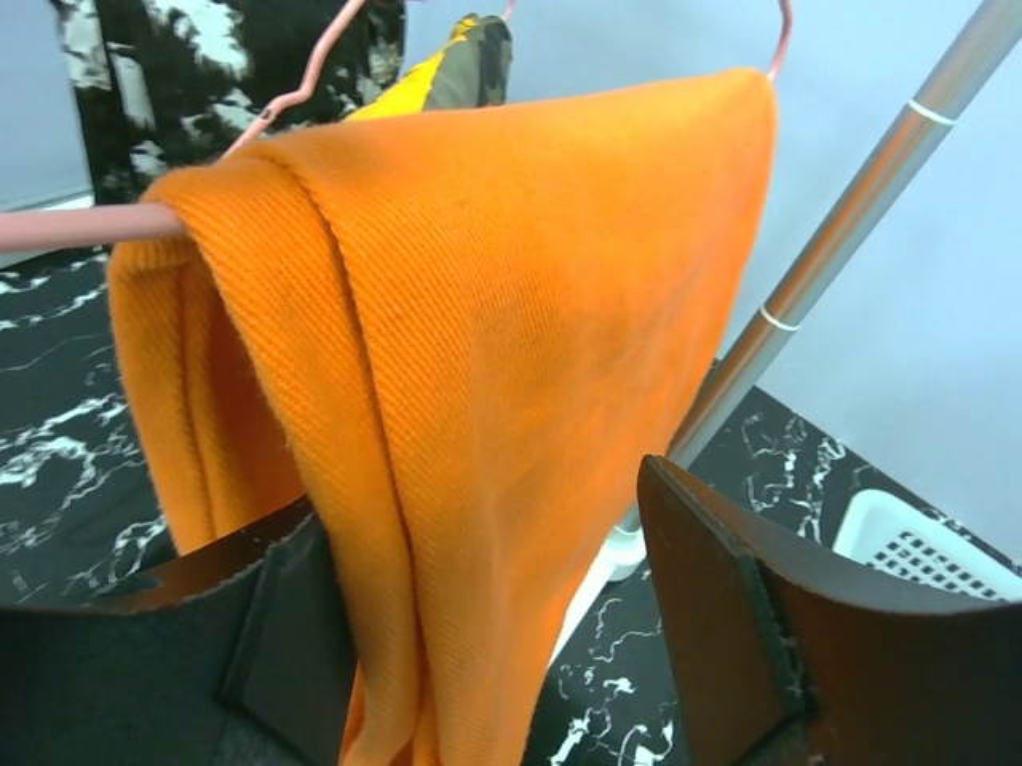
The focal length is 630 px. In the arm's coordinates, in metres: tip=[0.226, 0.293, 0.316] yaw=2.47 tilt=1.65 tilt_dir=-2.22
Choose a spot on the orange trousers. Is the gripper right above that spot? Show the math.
Orange trousers: at (481, 353)
Spot straight below the gripper: (509, 471)
Gap right in the picture ≈ -0.017 m
Gap up in the picture ≈ -0.009 m, ignoring height (the point only appears above the landing spot because of the viewpoint)
Picture right, in the arm's axes = (cos(yaw), sin(yaw)) = (cos(2.47), sin(2.47)) = (-0.783, 0.622)
Picture up, in the arm's axes = (-sin(yaw), cos(yaw)) = (-0.622, -0.783)
Move = gap right · picture right + gap up · picture up = -0.017 · (-0.783, 0.622) + (-0.009) · (-0.622, -0.783) = (0.019, -0.004) m
New position = tip + move = (0.226, 0.293) + (0.019, -0.004) = (0.245, 0.289) m
Distance to move = √(0.019² + (-0.004)²) = 0.019 m
Lined up (within 0.02 m)? 0.019 < 0.02, so yes
